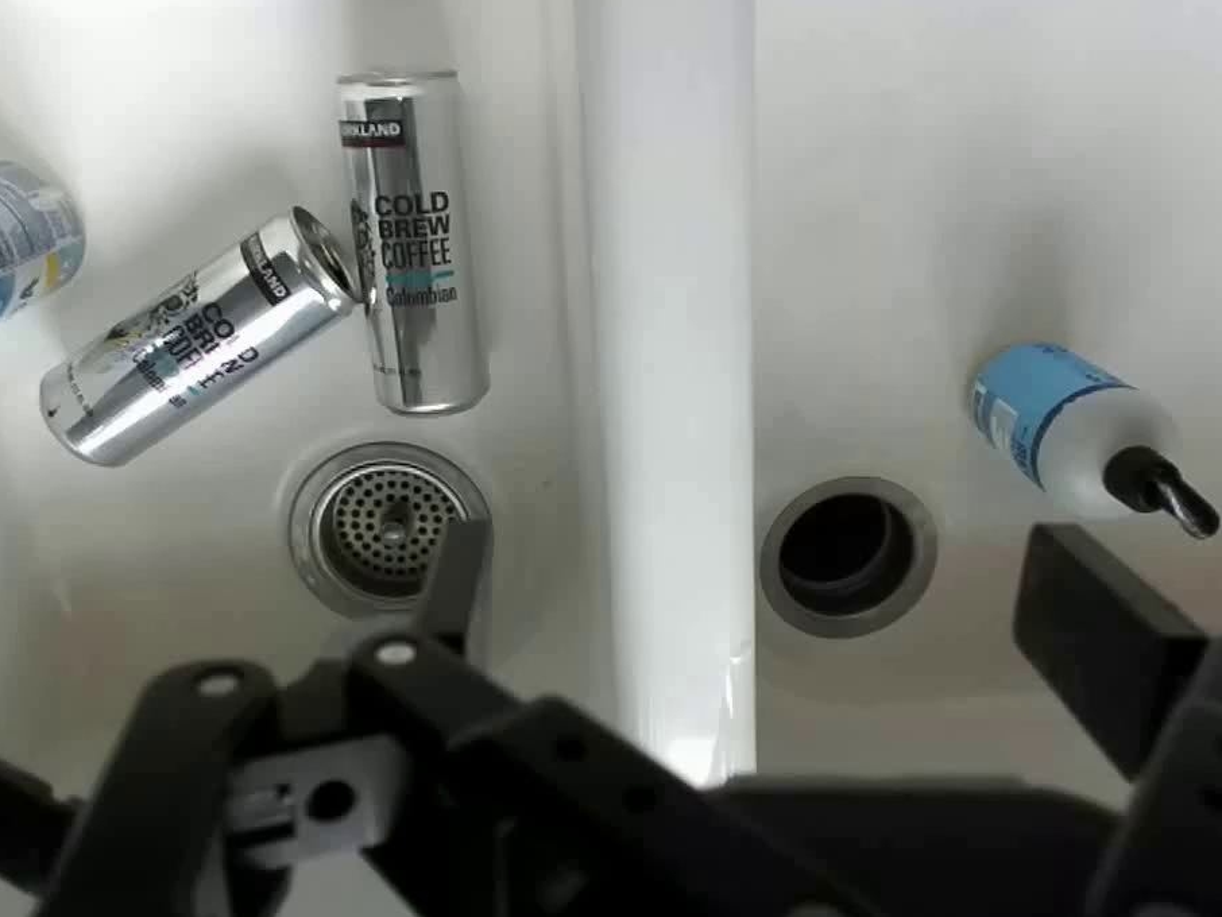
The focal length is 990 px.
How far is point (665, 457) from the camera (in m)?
0.336
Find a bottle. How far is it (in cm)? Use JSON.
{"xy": [1077, 429], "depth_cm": 47.9}
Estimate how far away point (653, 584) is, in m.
0.354
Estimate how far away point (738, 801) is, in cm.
9.5
